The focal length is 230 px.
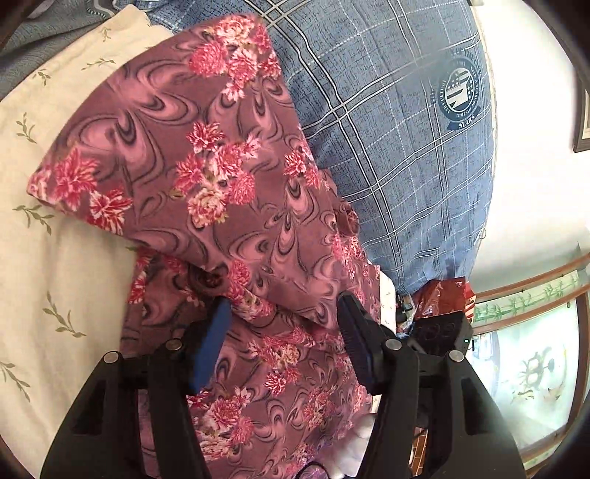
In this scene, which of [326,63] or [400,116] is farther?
[400,116]

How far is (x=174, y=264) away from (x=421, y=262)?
60.5 centimetres

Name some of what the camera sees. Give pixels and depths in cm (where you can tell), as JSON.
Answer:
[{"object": "floral garment", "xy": [229, 177]}, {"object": "blue plaid pillow", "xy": [387, 129], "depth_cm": 25.6}, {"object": "cream bedsheet", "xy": [55, 258]}]

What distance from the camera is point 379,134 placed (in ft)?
0.858

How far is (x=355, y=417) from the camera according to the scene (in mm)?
245

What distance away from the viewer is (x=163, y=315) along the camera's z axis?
96mm

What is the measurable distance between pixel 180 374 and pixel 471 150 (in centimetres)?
47.6

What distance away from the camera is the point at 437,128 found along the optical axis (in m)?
0.255

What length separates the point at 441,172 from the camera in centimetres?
32.0

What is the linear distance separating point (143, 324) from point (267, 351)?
0.091m

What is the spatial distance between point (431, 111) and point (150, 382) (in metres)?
0.386

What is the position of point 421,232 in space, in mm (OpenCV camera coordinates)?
(299, -21, 437)

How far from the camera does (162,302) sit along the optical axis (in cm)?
9.8

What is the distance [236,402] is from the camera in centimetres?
11.4

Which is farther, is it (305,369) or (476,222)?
(476,222)

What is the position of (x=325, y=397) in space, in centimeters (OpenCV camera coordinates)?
(4.2, 16.4, 19.5)

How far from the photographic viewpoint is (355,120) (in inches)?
9.56
